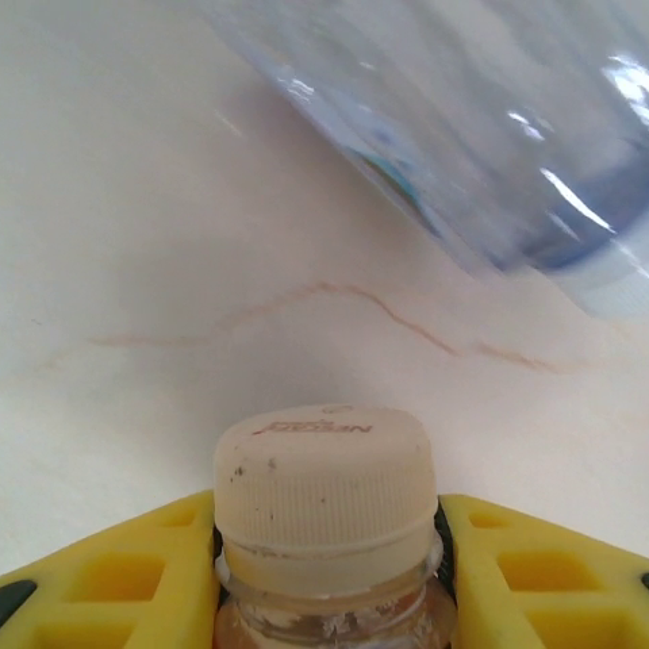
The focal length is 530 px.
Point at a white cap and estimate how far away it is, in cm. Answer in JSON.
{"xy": [326, 492], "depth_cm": 7.0}
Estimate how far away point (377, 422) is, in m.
0.079
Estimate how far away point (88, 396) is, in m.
0.115
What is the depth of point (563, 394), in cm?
14.5
